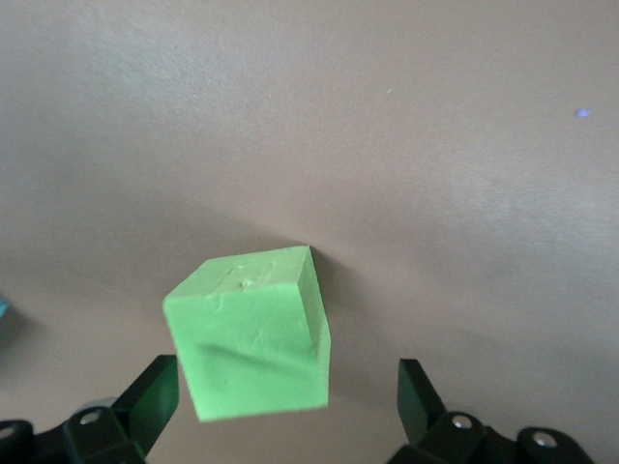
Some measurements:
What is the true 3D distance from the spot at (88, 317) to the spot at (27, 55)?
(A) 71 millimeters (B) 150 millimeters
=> (B) 150 millimeters
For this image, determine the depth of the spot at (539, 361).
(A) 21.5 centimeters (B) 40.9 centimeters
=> (A) 21.5 centimeters
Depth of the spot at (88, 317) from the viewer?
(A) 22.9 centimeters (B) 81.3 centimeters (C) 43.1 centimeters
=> (A) 22.9 centimeters
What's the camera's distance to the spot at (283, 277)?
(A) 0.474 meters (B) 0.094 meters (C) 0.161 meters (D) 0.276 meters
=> (C) 0.161 meters
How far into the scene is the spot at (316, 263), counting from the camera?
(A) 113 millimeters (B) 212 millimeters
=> (B) 212 millimeters
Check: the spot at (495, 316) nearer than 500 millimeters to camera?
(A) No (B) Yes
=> (B) Yes
